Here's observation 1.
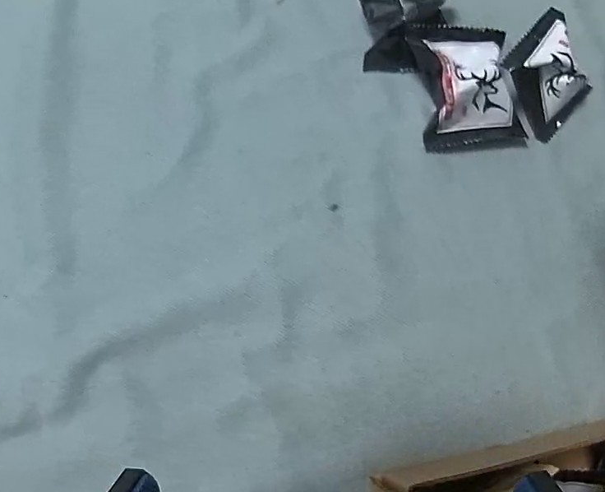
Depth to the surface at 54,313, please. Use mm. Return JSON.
{"answer_mm": 233}
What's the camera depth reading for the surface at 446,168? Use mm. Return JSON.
{"answer_mm": 248}
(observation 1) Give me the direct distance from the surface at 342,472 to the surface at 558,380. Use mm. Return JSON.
{"answer_mm": 110}
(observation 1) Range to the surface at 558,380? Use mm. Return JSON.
{"answer_mm": 210}
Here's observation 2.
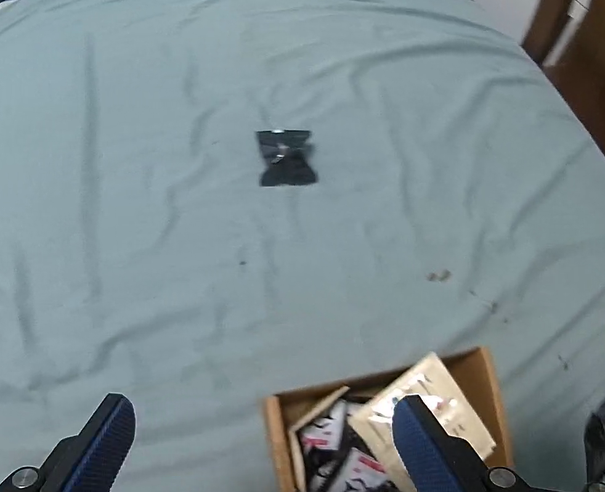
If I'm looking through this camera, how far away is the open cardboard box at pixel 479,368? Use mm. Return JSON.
{"answer_mm": 259}
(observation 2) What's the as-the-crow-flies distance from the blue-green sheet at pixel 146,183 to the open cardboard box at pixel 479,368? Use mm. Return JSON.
{"answer_mm": 351}
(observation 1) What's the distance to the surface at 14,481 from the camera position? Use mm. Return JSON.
{"answer_mm": 205}
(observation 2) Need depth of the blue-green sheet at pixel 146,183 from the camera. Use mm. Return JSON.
{"answer_mm": 364}
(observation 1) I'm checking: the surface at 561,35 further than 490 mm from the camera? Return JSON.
{"answer": false}
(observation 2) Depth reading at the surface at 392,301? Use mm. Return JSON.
{"answer_mm": 340}
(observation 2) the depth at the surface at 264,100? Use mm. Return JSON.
{"answer_mm": 430}
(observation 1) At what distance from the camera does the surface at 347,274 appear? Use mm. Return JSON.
{"answer_mm": 232}
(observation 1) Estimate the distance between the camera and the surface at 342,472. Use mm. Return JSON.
{"answer_mm": 203}
